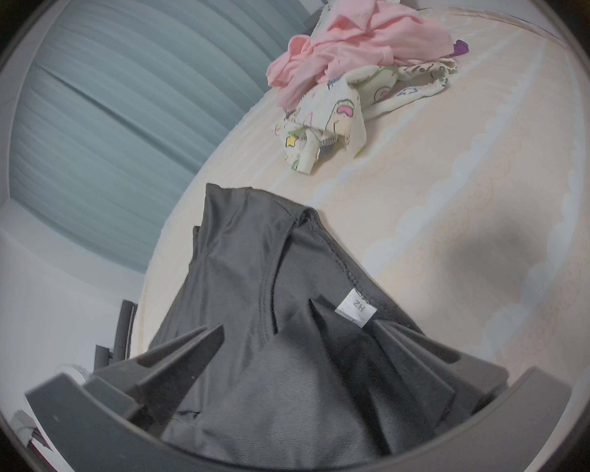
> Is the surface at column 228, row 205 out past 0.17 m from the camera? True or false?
true
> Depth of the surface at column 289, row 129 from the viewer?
0.191 m
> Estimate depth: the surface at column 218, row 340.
0.082 m
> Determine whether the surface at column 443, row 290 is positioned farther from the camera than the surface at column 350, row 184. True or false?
false
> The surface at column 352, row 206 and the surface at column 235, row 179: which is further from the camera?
the surface at column 235, row 179
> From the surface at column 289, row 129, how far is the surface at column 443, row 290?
0.218 m
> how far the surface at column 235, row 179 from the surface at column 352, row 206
0.292 m
